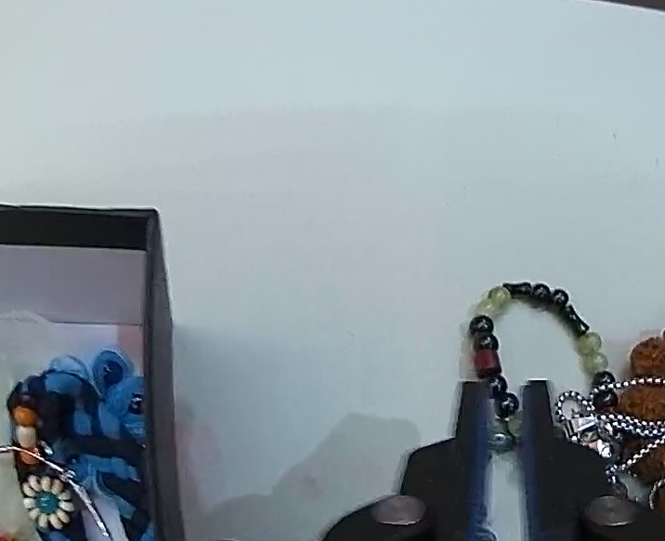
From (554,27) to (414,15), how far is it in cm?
8.2

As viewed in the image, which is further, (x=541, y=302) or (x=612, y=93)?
(x=612, y=93)

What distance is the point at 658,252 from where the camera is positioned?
210 mm

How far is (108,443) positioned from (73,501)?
1.8 cm

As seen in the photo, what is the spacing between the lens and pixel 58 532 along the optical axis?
123 mm

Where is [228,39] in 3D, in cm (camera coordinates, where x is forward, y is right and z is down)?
(22.3, -4.8, -9.3)

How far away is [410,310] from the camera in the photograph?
182mm

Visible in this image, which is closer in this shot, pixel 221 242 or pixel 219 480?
pixel 219 480

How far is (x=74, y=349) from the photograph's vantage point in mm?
151

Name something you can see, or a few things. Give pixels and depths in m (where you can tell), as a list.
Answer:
- blue braided bracelet (123, 440)
- white table (310, 125): 0.210 m
- black box (160, 348)

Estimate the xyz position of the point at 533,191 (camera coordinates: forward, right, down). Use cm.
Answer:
(21.4, 7.8, -3.1)

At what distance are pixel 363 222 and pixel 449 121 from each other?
0.210 ft

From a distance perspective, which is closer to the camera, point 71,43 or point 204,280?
point 204,280

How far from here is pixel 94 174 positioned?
0.605 ft

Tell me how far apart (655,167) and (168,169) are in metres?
0.212

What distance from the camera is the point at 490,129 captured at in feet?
0.739

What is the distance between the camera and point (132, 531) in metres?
0.128

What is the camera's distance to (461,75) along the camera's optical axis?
0.238m
